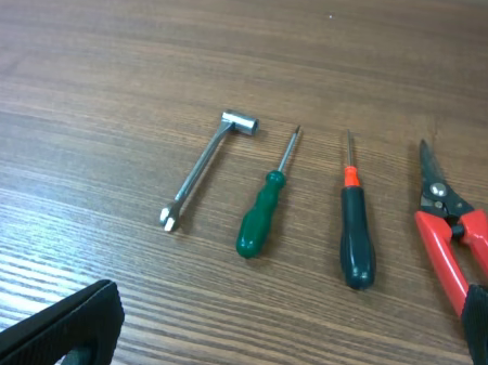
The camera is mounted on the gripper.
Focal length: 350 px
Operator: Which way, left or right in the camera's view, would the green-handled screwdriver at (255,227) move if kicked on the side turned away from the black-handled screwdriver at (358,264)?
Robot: right
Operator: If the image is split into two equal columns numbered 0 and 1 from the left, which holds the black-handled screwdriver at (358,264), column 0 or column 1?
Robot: column 1
